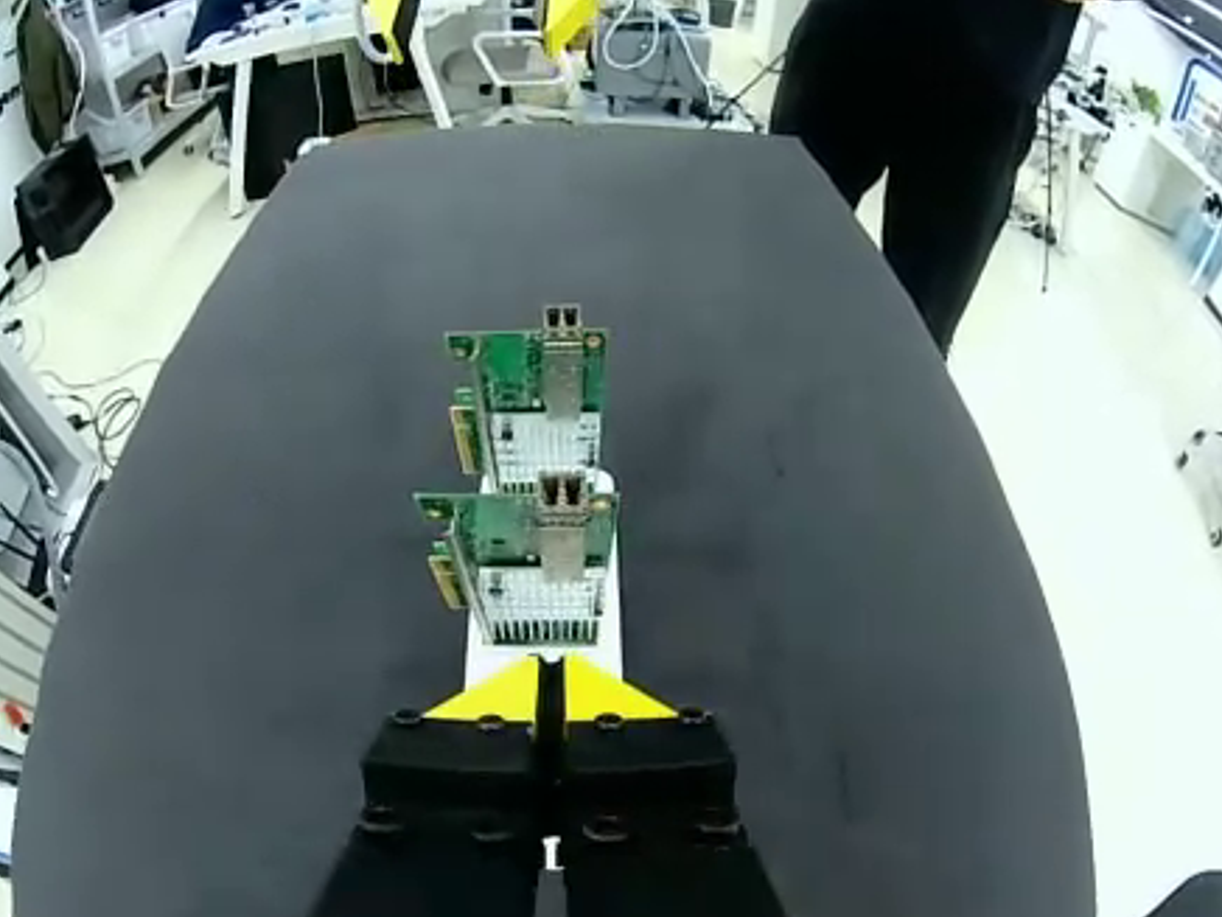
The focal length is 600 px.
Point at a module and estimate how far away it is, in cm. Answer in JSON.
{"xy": [528, 416], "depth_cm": 25.9}
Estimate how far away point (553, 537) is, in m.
0.185
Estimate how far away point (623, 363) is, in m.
0.421
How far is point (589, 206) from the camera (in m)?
0.554
